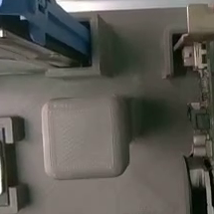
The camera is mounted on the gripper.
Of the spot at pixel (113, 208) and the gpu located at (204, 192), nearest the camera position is the gpu located at (204, 192).
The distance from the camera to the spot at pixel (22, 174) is 11.5 inches.
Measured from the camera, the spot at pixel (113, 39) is 11.0 inches away.
